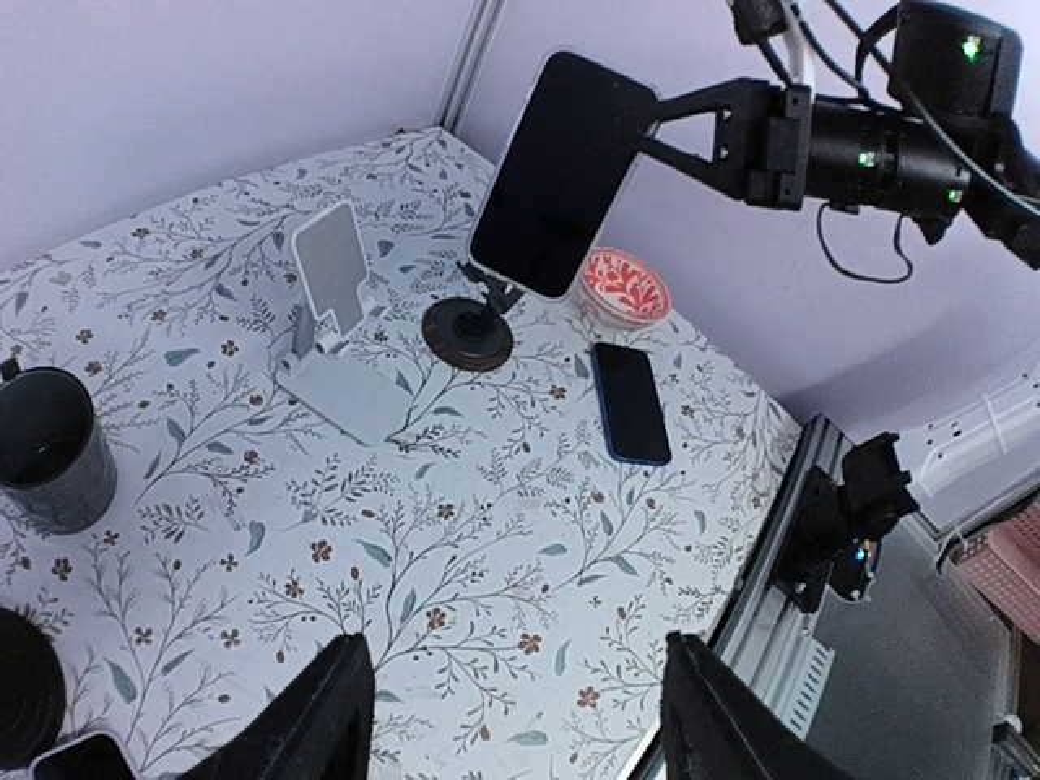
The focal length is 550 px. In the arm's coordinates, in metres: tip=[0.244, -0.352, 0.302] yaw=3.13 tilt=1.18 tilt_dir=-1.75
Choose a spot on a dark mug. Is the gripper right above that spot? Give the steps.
Dark mug: at (56, 455)
Spot straight below the gripper: (351, 732)
Error right in the picture: about -0.259 m
Error up in the picture: about 0.141 m
Picture right, in the arm's axes = (cos(yaw), sin(yaw)) = (cos(3.13), sin(3.13)) = (-1.000, 0.012)
Picture up, in the arm's axes = (-sin(yaw), cos(yaw)) = (-0.012, -1.000)
Move = error right * picture right + error up * picture up = -0.259 * (-1.000, 0.012) + 0.141 * (-0.012, -1.000) = (0.257, -0.144) m
New position = tip + move = (0.244, -0.352) + (0.257, -0.144) = (0.501, -0.496) m
Length of the move = sqrt(0.257^2 + (-0.144)^2) = 0.295 m
Lined up (within 0.02 m)? 0.295 >= 0.02, so no
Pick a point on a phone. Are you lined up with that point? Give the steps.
Phone: at (561, 174)
Spot straight below the gripper: (351, 732)
Error right in the picture: about 0.044 m
Error up in the picture: about 0.273 m
Picture right, in the arm's axes = (cos(yaw), sin(yaw)) = (cos(3.13), sin(3.13)) = (-1.000, 0.012)
Picture up, in the arm's axes = (-sin(yaw), cos(yaw)) = (-0.012, -1.000)
Move = error right * picture right + error up * picture up = 0.044 * (-1.000, 0.012) + 0.273 * (-0.012, -1.000) = (-0.047, -0.272) m
New position = tip + move = (0.244, -0.352) + (-0.047, -0.272) = (0.197, -0.624) m
Length of the move = sqrt((-0.047)^2 + (-0.272)^2) = 0.276 m
Lined up (within 0.02 m)? 0.276 >= 0.02, so no
